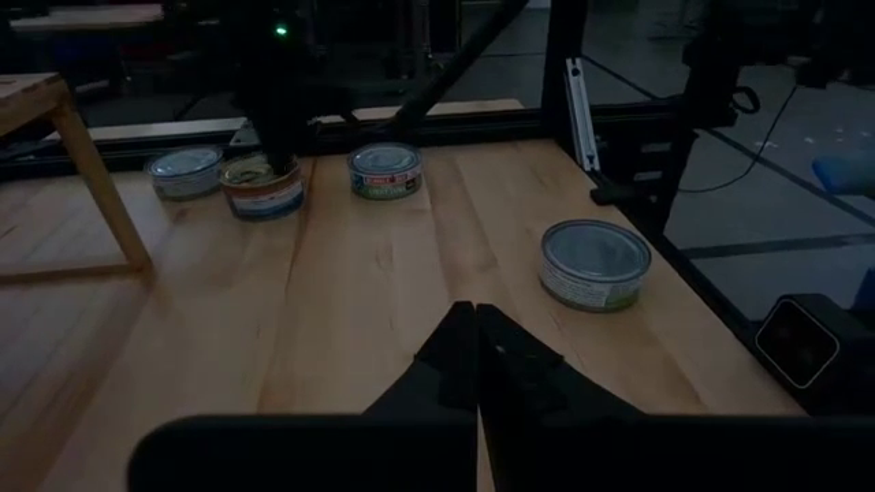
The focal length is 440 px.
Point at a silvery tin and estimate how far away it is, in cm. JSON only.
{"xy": [594, 263], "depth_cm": 34.3}
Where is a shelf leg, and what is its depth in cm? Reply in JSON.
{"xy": [95, 178], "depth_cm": 34.3}
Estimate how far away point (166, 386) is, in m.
0.294
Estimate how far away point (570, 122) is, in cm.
57.0
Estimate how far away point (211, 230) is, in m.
0.452
